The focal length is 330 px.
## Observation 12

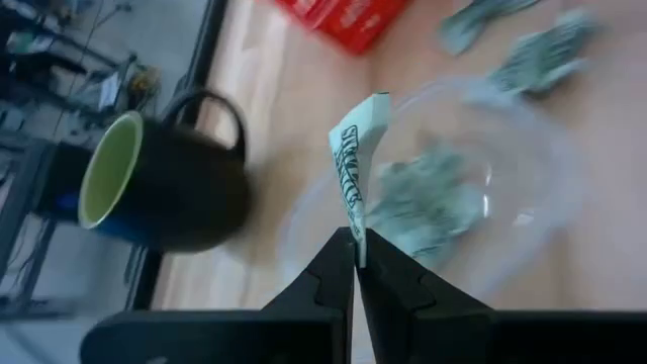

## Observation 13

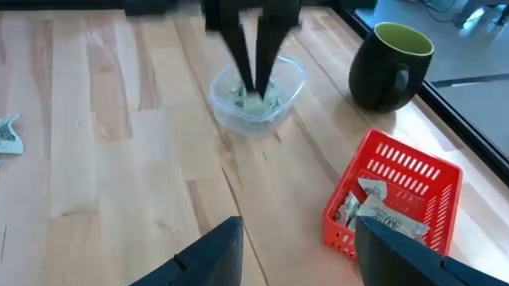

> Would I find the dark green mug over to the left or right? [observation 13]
right
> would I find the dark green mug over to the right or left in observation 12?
left
